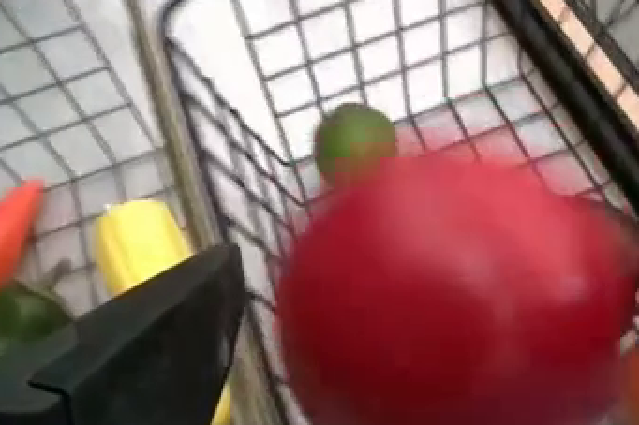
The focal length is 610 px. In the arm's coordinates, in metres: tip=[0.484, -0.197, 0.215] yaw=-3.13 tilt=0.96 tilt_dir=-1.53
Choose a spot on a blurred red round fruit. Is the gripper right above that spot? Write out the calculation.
Blurred red round fruit: at (458, 324)
Going straight down, the gripper lands at: (439, 271)
Error right in the picture ≈ 0.001 m
Error up in the picture ≈ -0.017 m
Picture right, in the arm's axes = (cos(yaw), sin(yaw)) = (cos(-3.13), sin(-3.13)) = (-1.000, -0.012)
Picture up, in the arm's axes = (-sin(yaw), cos(yaw)) = (0.012, -1.000)
Move = error right * picture right + error up * picture up = 0.001 * (-1.000, -0.012) + (-0.017) * (0.012, -1.000) = (-0.001, 0.017) m
Target = tip + move = (0.484, -0.197) + (-0.001, 0.017) = (0.483, -0.180) m
Distance to move = sqrt((-0.001)^2 + 0.017^2) = 0.017 m
Lined up (within 0.02 m)? 0.017 < 0.02, so yes
